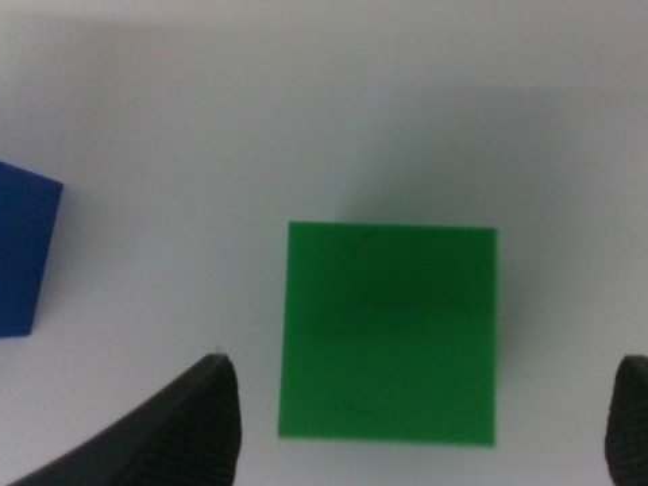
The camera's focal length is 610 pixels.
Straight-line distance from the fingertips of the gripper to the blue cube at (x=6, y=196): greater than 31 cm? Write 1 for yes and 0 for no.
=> 0
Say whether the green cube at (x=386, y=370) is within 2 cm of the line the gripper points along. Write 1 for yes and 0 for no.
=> 1
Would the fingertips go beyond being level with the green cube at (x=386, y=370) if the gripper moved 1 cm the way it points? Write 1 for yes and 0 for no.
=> 0
